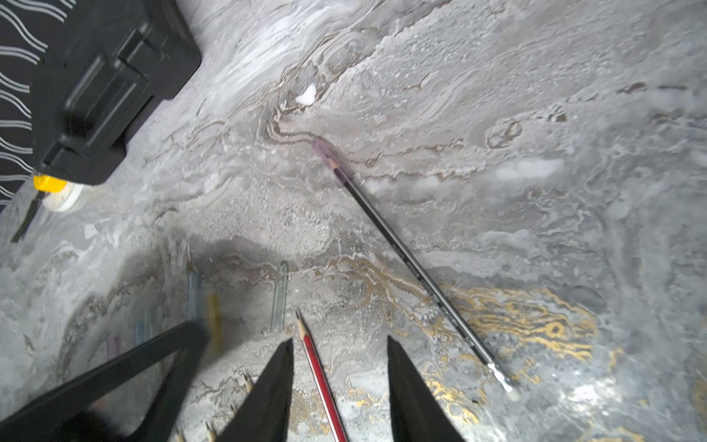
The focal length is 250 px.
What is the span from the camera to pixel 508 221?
150mm

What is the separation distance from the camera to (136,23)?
0.26m

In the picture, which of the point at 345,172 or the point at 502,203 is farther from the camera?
the point at 345,172

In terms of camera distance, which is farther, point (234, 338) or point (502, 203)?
point (234, 338)

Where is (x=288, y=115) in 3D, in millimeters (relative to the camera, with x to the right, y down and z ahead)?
(-51, -89, 234)

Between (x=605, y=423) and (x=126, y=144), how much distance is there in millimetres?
523

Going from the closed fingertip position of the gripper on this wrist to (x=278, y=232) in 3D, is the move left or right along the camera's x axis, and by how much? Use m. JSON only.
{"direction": "left", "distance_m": 0.056}

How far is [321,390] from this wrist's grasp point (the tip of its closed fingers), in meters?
0.10

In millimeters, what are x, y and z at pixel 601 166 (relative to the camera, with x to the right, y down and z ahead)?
(143, -26, 136)

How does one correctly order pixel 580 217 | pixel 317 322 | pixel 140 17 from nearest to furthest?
pixel 580 217 → pixel 317 322 → pixel 140 17

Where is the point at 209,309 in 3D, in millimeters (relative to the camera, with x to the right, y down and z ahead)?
(-125, 82, 234)

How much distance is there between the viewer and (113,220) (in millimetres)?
328

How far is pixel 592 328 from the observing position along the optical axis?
0.418 ft

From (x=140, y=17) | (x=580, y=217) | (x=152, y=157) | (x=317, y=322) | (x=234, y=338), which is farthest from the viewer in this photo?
(x=152, y=157)

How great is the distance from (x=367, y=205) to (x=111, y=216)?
0.36 m

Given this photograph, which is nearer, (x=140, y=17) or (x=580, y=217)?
(x=580, y=217)

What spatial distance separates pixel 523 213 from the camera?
0.15 m

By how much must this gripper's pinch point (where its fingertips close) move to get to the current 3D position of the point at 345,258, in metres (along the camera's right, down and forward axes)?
(0.001, -0.021, 0.093)

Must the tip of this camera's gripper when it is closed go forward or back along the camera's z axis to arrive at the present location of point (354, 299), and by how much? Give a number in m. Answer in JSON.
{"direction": "forward", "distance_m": 0.085}

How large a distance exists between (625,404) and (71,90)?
54.8cm

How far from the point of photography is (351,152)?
20.1cm

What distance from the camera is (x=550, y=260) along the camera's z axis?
0.454 ft

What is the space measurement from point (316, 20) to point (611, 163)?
25.3 cm

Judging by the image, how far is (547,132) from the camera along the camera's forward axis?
5.86 inches

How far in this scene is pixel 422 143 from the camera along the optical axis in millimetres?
179

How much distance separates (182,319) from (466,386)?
253 millimetres

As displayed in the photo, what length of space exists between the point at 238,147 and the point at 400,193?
0.17m
